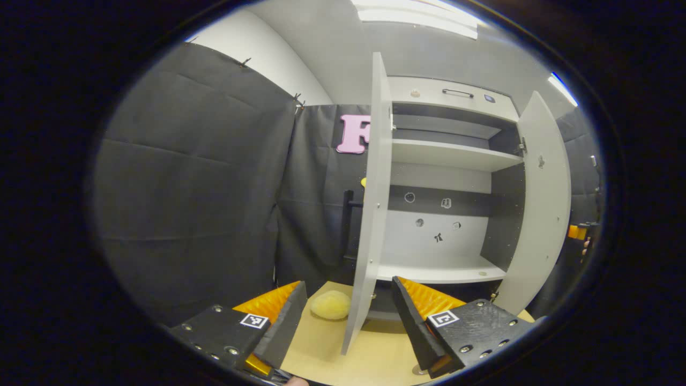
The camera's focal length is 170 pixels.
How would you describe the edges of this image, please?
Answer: Dark, with a round fisheye vignette.
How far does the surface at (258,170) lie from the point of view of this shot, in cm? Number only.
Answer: 91.3
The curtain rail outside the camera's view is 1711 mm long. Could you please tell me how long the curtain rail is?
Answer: 1711 mm
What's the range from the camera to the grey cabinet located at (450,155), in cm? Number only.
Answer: 49.9
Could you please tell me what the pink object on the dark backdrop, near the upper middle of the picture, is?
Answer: It is a pink letter F.
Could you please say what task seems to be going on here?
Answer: A two-fingered gripper appears to be approaching an open cabinet, perhaps to handle its doors or put something inside.
